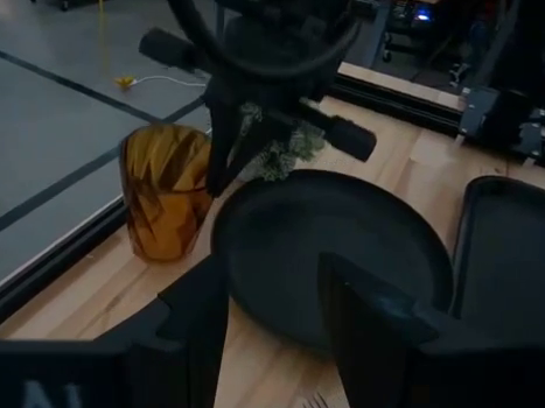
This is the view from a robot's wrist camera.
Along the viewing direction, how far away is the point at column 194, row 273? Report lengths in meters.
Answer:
0.087 m.
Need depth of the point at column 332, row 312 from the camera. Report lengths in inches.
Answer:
3.8 in.
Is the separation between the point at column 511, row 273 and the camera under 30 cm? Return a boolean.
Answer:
False
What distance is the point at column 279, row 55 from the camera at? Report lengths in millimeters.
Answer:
223 mm.
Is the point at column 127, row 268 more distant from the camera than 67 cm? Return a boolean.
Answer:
False
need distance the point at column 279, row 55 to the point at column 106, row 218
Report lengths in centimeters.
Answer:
28.4 cm.
